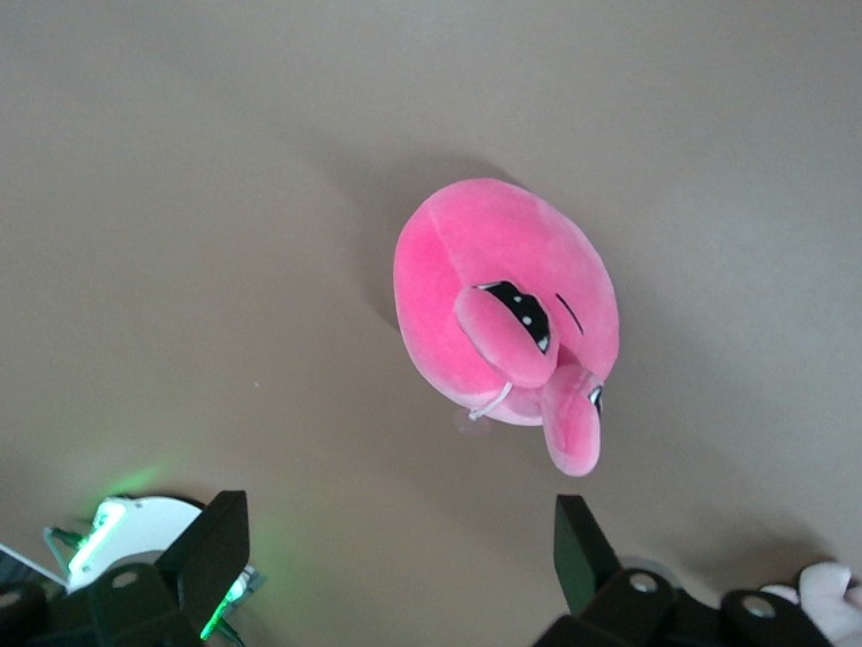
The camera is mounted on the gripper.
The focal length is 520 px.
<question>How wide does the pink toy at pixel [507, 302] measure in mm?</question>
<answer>176 mm</answer>
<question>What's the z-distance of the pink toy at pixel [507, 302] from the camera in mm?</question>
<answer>264 mm</answer>
